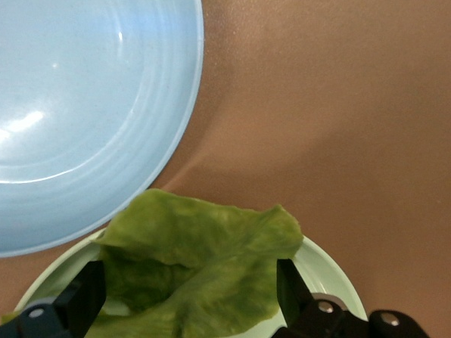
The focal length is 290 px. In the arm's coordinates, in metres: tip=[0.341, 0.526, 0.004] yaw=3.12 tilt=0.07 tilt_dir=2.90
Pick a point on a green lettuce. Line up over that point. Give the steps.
Green lettuce: pixel (189, 262)
Where the gripper would land: (191, 264)
Gap right in the image ≈ -0.001 m
Gap up in the image ≈ 0.009 m
Image right, in the arm's axes = (cos(yaw), sin(yaw)) = (cos(3.12), sin(3.12)) = (-1.000, 0.022)
Image up, in the arm's axes = (-sin(yaw), cos(yaw)) = (-0.022, -1.000)
Move = gap right × image right + gap up × image up = -0.001 × (-1.000, 0.022) + 0.009 × (-0.022, -1.000) = (0.001, -0.009) m
Target = tip + move = (0.341, 0.526) + (0.001, -0.009) = (0.342, 0.517) m
Distance to move = √(0.001² + (-0.009)²) = 0.009 m
Lined up already (within 0.02 m)? 0.009 < 0.02, so yes
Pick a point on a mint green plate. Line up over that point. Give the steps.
Mint green plate: pixel (324, 277)
Where the gripper would land: (191, 264)
Gap right in the image ≈ 0.071 m
Gap up in the image ≈ -0.004 m
Image right, in the arm's axes = (cos(yaw), sin(yaw)) = (cos(3.12), sin(3.12)) = (-1.000, 0.022)
Image up, in the arm's axes = (-sin(yaw), cos(yaw)) = (-0.022, -1.000)
Move = gap right × image right + gap up × image up = 0.071 × (-1.000, 0.022) + (-0.004) × (-0.022, -1.000) = (-0.071, 0.006) m
Target = tip + move = (0.341, 0.526) + (-0.071, 0.006) = (0.270, 0.532) m
Distance to move = √((-0.071)² + 0.006²) = 0.071 m
Lined up already (within 0.02 m)? 0.071 ≥ 0.02, so no
